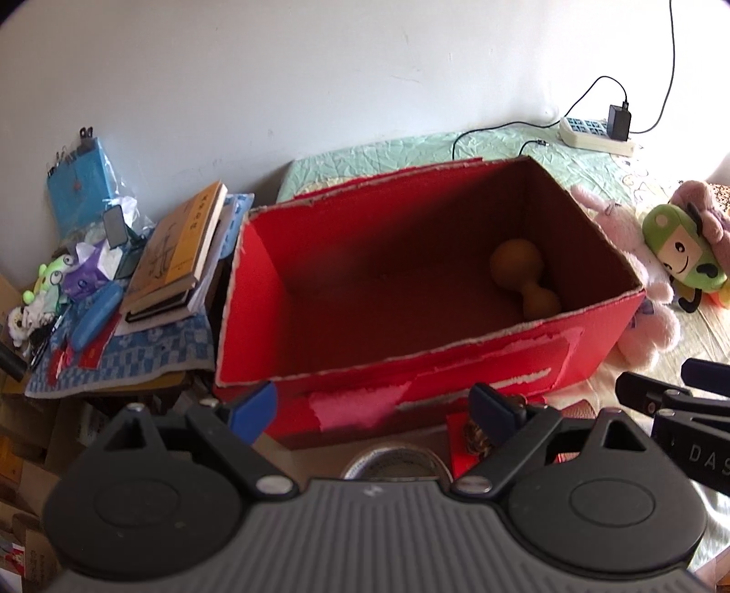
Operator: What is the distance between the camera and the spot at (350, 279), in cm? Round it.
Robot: Its depth is about 40 centimeters.
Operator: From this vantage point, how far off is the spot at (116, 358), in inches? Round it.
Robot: Roughly 16 inches from the viewpoint.
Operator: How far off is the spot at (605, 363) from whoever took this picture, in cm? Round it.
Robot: 28 centimeters, roughly.
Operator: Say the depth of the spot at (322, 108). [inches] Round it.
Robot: 24 inches or so.
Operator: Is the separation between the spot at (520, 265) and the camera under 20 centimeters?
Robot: no
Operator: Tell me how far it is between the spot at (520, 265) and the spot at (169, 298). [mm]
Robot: approx 472 millimeters
